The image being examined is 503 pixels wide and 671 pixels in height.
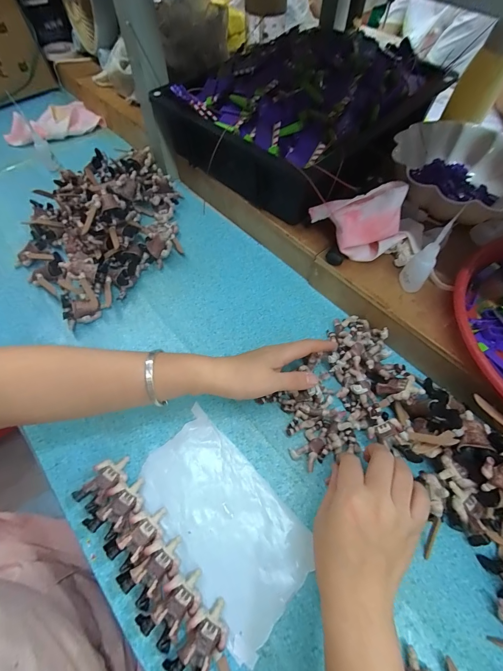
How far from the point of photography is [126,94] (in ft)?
1.991

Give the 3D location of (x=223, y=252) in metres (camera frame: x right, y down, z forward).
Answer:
(-0.046, -0.139, 0.497)

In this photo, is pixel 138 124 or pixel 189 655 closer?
pixel 189 655

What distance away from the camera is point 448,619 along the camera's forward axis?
273mm

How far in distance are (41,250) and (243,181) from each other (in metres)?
0.332

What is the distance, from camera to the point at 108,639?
0.324m

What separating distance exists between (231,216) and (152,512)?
452 mm

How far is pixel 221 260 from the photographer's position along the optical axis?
0.489 meters

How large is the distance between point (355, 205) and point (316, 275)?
105mm

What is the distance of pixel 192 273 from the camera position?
1.549ft

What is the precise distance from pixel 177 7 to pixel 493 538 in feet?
3.233

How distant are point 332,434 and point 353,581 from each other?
138 mm

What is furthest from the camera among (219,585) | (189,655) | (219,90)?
(219,90)

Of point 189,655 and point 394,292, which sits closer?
point 189,655

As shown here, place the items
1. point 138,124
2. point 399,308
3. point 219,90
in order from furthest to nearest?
point 138,124 → point 219,90 → point 399,308

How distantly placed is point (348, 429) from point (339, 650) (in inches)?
7.10

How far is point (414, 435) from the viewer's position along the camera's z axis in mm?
314

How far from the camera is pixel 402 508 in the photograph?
0.236 meters

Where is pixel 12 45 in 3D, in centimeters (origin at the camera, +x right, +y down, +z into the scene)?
(-50.4, -61.3, 62.7)

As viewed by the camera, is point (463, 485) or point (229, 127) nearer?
point (463, 485)

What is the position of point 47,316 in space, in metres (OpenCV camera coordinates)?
(-0.299, -0.028, 0.435)

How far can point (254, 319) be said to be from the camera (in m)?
0.433

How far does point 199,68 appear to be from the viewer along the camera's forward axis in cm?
54.1
